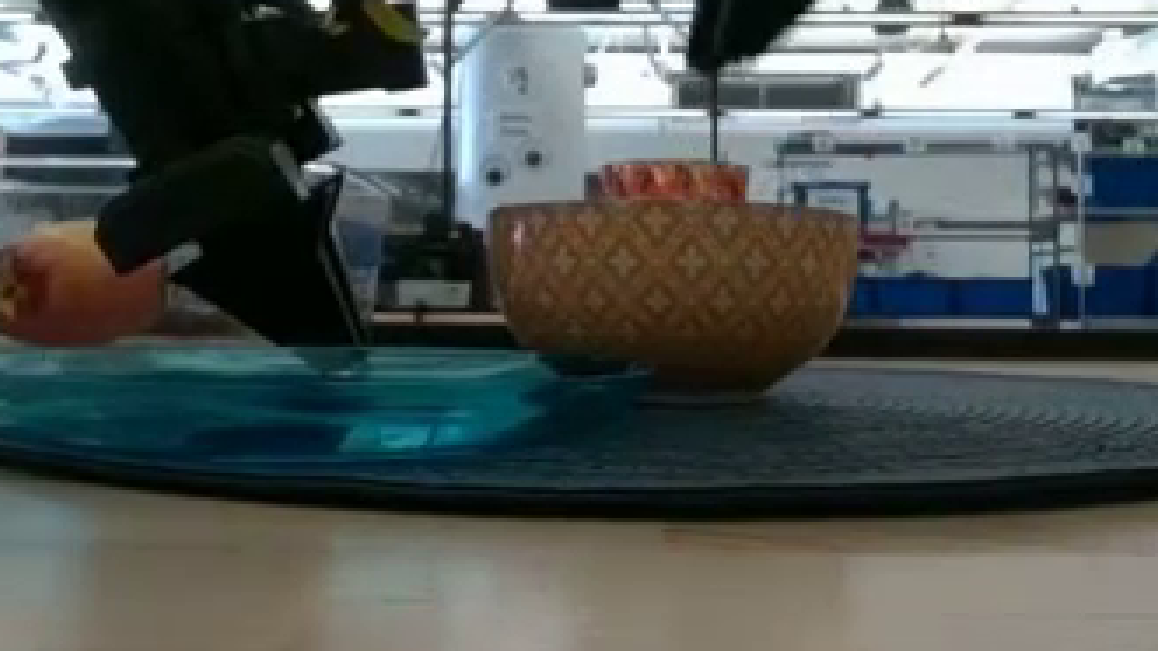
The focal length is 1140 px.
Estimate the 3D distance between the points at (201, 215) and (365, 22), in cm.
9.9
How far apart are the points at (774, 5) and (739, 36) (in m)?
0.015
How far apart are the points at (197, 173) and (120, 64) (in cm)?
8.2
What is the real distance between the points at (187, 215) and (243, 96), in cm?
7.2
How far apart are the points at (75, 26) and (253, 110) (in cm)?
6.3
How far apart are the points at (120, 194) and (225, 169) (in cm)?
2.9
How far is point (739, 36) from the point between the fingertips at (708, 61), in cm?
2.5
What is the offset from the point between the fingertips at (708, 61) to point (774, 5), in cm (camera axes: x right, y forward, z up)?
2.0, -2.5, 1.5
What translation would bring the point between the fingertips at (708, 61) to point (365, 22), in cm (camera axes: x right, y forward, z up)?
-11.7, 1.1, 1.4
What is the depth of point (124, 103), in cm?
38.2
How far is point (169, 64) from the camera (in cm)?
37.9
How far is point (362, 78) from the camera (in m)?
0.394
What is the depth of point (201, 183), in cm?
32.2
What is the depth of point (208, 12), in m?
0.384
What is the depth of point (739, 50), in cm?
36.0
